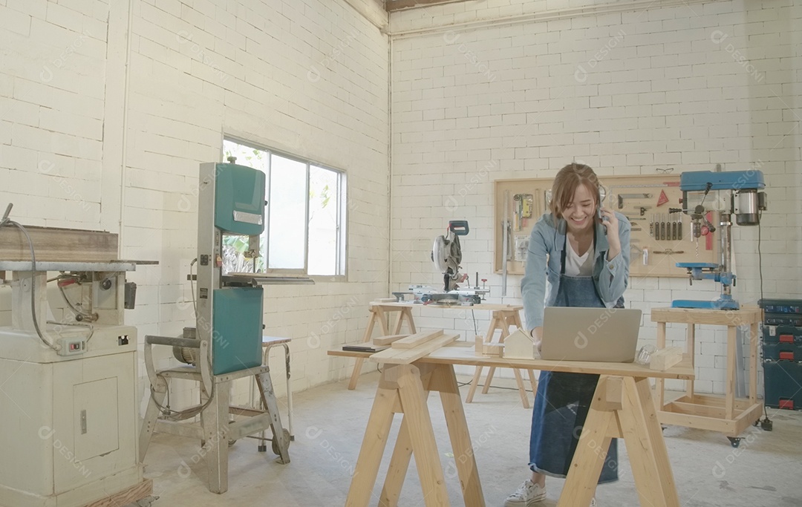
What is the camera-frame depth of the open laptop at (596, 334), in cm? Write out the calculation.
Opposite edges: (542, 333), (638, 336)
Actual size across the view: about 32.5 cm
Size in pixels = sqrt((638 - 542)^2 + (336 - 333)^2) = 96 px
Focal length: about 570 px
Distance = focal length * actual size / size in pixels = 570 * 32.5 / 96 = 193.0 cm
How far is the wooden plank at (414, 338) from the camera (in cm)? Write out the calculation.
Opposite edges: (393, 348), (443, 330)
Actual size across the view: about 21.9 cm
Size in pixels = sqrt((443 - 393)^2 + (348 - 330)^2) = 53 px
Distance = focal length * actual size / size in pixels = 570 * 21.9 / 53 = 235.5 cm
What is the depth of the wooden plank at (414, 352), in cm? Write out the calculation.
Opposite edges: (370, 359), (459, 337)
Actual size across the view: about 33.2 cm
Size in pixels = sqrt((459 - 370)^2 + (359 - 337)^2) = 92 px
Distance = focal length * actual size / size in pixels = 570 * 33.2 / 92 = 205.7 cm
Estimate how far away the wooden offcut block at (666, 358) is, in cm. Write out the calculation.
Opposite edges: (649, 358), (682, 358)
Actual size across the view: about 10.4 cm
Size in pixels = 682 - 649 = 33 px
Distance = focal length * actual size / size in pixels = 570 * 10.4 / 33 = 179.6 cm
